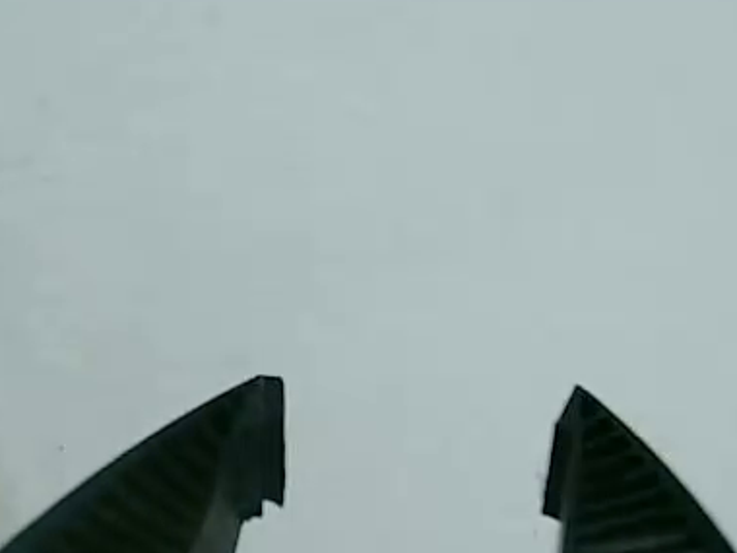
Please compute the straight-line distance between pixel (412, 400) and pixel (18, 222). Report lengths in cm. Round it. Just the number. -> 15
What's the depth of pixel (10, 158) in this frame in cm? Round it. Just the number. -> 29
Quick one: depth of pixel (125, 241) in cm? Round it. Just the number. -> 29
If I'm looking through this camera, how far away is pixel (443, 297) in cm? Round it. Just the number. -> 32
